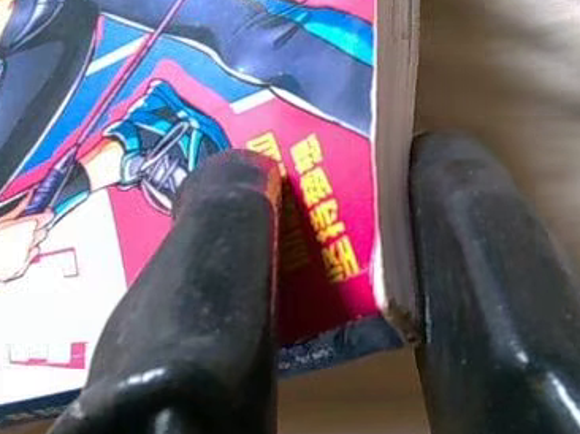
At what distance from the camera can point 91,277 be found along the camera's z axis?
11.8 centimetres

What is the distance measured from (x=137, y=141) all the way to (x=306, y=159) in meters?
0.04

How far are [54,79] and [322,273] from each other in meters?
0.08

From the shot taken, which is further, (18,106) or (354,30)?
(18,106)

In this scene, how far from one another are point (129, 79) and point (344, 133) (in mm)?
51

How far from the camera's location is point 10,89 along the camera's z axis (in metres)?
0.14

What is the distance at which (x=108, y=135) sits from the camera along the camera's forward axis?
0.12m

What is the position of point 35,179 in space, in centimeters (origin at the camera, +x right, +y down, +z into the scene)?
(-5.1, -0.7, 13.1)

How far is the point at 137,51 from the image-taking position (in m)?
0.12

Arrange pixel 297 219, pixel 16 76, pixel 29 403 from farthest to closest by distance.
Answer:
pixel 16 76 > pixel 29 403 > pixel 297 219

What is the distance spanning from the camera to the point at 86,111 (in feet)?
0.42

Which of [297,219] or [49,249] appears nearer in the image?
[297,219]

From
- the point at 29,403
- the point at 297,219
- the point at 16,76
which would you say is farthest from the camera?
the point at 16,76

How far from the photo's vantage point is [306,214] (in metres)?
0.09

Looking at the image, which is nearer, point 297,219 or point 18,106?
point 297,219

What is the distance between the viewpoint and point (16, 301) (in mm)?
125

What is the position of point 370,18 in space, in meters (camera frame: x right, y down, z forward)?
(0.012, -0.031, 0.100)

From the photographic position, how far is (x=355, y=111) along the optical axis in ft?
0.31

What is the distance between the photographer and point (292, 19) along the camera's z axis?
0.10m

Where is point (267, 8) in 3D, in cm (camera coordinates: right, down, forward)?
(-0.4, -3.5, 10.8)

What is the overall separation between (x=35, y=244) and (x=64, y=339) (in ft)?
0.07

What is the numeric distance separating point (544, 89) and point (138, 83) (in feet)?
0.26

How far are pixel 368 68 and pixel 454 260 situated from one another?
0.04m
